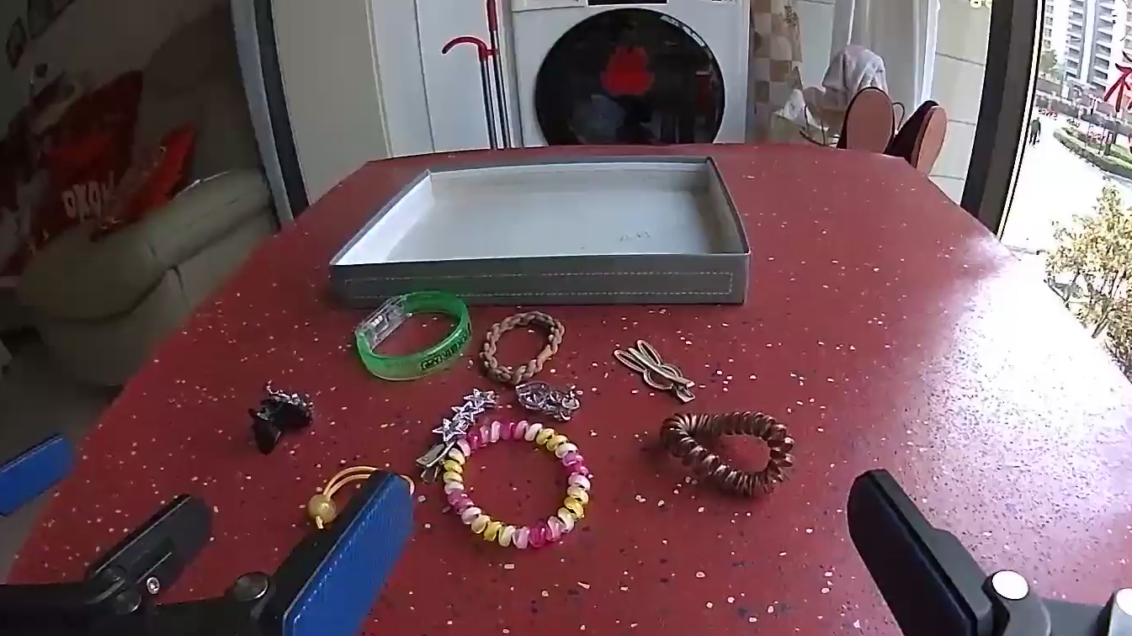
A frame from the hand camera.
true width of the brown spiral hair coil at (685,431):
5.1cm
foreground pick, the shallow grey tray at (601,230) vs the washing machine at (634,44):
the shallow grey tray
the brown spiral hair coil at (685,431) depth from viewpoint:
23.0cm
